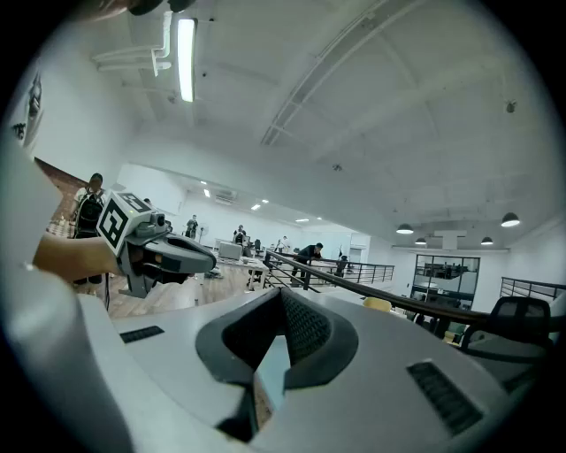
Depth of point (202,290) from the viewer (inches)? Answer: 89.9 inches
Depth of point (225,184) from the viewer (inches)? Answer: 101.7 inches
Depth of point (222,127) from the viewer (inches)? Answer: 96.3 inches
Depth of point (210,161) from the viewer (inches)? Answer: 95.9 inches
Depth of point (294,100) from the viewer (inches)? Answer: 64.4 inches
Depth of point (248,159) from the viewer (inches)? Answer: 107.2 inches
